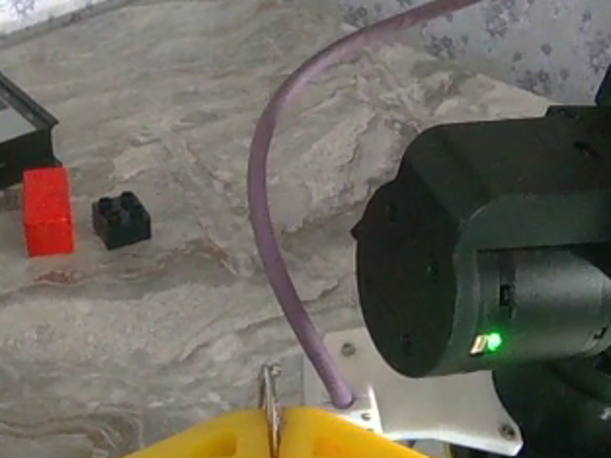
d(the point at 442,137, the point at 570,381) (m):
0.107
d(the point at 529,106, the point at 586,371) (m):
0.513
d(the point at 436,234, the point at 367,119) (m):
0.489
closest to lens, the point at 529,106 or the point at 586,371:
point at 586,371
range to the point at 436,234 (m):
0.203
